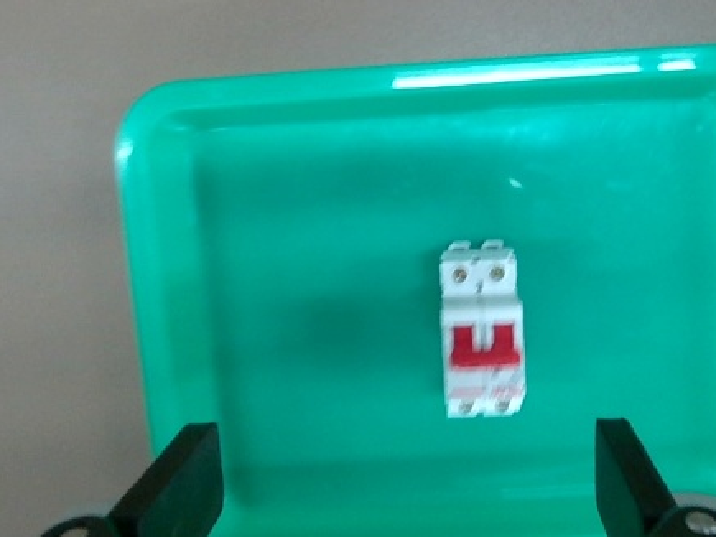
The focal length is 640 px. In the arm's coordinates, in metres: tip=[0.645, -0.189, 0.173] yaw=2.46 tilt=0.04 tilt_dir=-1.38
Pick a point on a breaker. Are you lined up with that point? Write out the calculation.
Breaker: pixel (483, 351)
Spot straight below the gripper: (436, 279)
Gap right in the picture: about 0.022 m
Gap up in the picture: about -0.018 m
Picture right, in the arm's axes = (cos(yaw), sin(yaw)) = (cos(2.46), sin(2.46)) = (-0.777, 0.630)
Picture up, in the arm's axes = (-sin(yaw), cos(yaw)) = (-0.630, -0.777)
Move = gap right * picture right + gap up * picture up = 0.022 * (-0.777, 0.630) + (-0.018) * (-0.630, -0.777) = (-0.006, 0.028) m
Target = tip + move = (0.645, -0.189) + (-0.006, 0.028) = (0.639, -0.161) m
Length of the move = sqrt((-0.006)^2 + 0.028^2) = 0.029 m
Lined up (within 0.02 m)? 0.029 >= 0.02, so no
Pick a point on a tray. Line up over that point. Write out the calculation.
Tray: pixel (251, 231)
Spot straight below the gripper: (436, 279)
Gap right in the picture: about -0.100 m
Gap up in the picture: about 0.027 m
Picture right, in the arm's axes = (cos(yaw), sin(yaw)) = (cos(2.46), sin(2.46)) = (-0.777, 0.630)
Picture up, in the arm's axes = (-sin(yaw), cos(yaw)) = (-0.630, -0.777)
Move = gap right * picture right + gap up * picture up = -0.100 * (-0.777, 0.630) + 0.027 * (-0.630, -0.777) = (0.061, -0.084) m
Target = tip + move = (0.645, -0.189) + (0.061, -0.084) = (0.706, -0.273) m
Length of the move = sqrt(0.061^2 + (-0.084)^2) = 0.104 m
Lined up before the move (within 0.02 m)? 0.104 >= 0.02, so no
